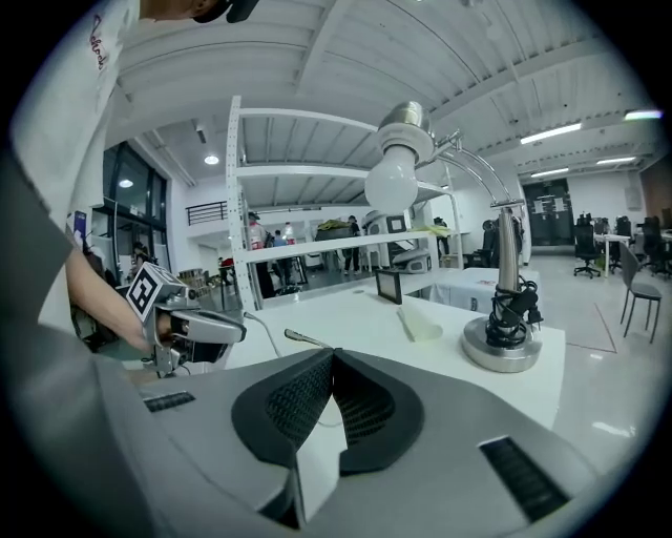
1. Give me the range from the camera to the spot at pixel (247, 153). No need to be exact.
Roughly 0.99 metres
2. From this vantage point, how far off is the spot at pixel (301, 401)? No need to be exact.
Roughly 0.07 metres
3. Determine whether the spot at pixel (428, 193) is positioned farther from the camera than the spot at pixel (300, 135).
Yes
4. Roughly how far is the spot at pixel (300, 135) from the spot at pixel (403, 283) in the actual scene? No need to be exact.
Roughly 1.35 metres
5. Estimate the true distance between the spot at pixel (428, 149) and the spot at pixel (428, 193). No need to be exact.
Roughly 1.58 metres
6. Compare the depth of the spot at pixel (378, 399) and the spot at pixel (428, 149). Which is farther?
The spot at pixel (428, 149)
7. How far from the camera would you say the spot at pixel (403, 283) is? No need to be exact.
Roughly 1.19 metres
8. How much is the distance from the spot at pixel (247, 153) to the spot at pixel (378, 399)? No need to be exact.
Roughly 1.50 metres
